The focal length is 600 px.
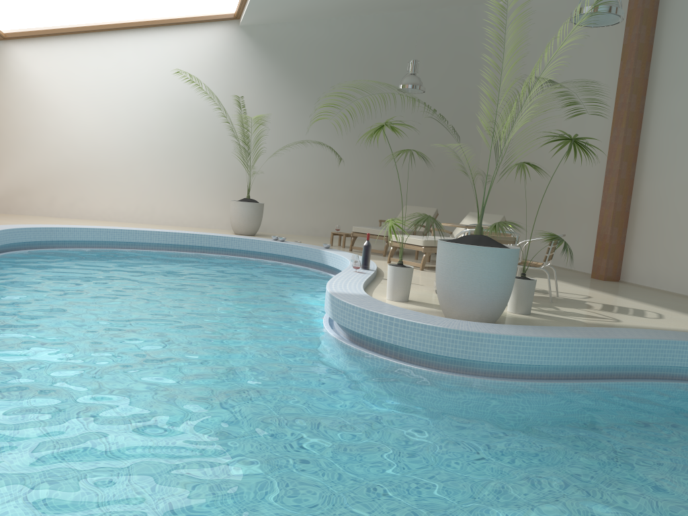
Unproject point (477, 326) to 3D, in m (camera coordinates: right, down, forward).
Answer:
(0.97, 0.50, 4.33)

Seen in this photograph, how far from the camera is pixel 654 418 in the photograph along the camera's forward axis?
3677 millimetres

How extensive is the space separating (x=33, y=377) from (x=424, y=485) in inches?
90.0

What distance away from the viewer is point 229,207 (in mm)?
12439

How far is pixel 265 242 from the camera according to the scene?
9903 millimetres

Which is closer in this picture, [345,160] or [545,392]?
[545,392]

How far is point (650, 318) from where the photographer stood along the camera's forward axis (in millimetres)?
5928

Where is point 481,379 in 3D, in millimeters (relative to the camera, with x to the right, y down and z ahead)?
(961, 853, 4169)

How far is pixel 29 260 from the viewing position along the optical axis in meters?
7.63

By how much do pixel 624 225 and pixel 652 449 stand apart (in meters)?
6.76

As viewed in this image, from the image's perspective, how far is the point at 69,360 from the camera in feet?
12.3

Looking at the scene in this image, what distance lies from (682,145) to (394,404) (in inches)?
274

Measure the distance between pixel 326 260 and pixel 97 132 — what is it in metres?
5.77

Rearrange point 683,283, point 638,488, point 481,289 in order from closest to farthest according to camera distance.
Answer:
1. point 638,488
2. point 481,289
3. point 683,283

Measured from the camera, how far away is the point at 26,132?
11.3m

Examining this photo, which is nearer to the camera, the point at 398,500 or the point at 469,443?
the point at 398,500

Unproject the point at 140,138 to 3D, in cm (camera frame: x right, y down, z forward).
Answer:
(-403, -238, 1180)

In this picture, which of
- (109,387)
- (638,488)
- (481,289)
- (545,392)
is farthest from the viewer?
(481,289)

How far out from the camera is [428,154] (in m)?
13.5

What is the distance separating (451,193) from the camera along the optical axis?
13.7 metres

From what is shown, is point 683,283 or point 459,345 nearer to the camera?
point 459,345

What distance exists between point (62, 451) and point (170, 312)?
2.87m

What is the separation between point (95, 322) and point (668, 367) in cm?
453
